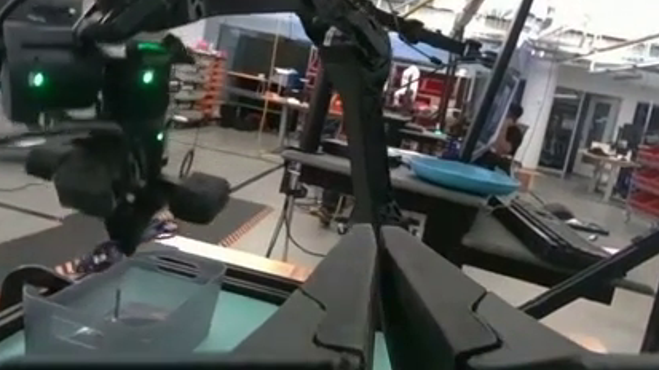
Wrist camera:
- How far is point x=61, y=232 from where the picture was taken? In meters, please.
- 3.472m
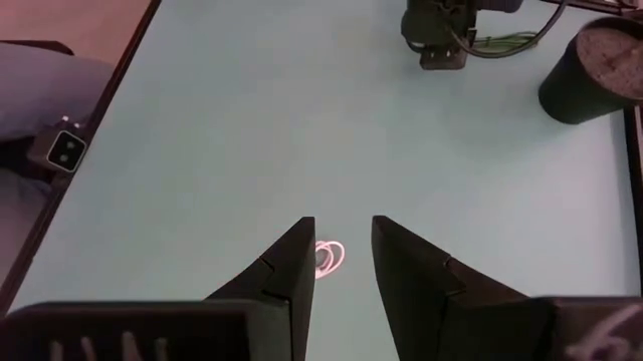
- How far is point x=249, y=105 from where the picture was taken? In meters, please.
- 0.455m
